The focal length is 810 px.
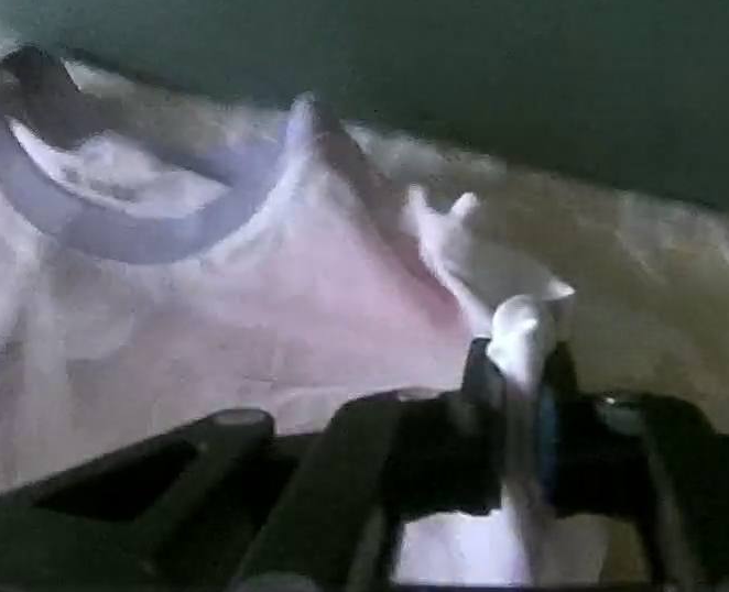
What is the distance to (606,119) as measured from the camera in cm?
21.4

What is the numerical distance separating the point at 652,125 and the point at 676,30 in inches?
1.23

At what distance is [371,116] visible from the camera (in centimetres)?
25.5

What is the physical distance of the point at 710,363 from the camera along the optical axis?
17.9 centimetres

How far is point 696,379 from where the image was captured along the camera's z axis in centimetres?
17.8

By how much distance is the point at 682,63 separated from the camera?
0.191 metres

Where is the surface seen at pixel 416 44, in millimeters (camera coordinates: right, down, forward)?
(14, -70, 224)

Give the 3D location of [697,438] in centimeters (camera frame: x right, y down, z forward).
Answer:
(3.6, 1.7, 8.6)

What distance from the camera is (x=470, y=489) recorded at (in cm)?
10.1

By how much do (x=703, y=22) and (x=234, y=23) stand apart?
144 millimetres

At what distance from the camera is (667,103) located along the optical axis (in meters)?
0.202

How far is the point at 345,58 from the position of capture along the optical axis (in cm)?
24.1

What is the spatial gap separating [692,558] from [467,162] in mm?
177

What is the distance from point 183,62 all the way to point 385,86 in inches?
3.15

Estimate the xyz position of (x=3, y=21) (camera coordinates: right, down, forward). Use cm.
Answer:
(-15.7, -10.7, 31.2)

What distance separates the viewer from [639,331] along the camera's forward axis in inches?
7.40
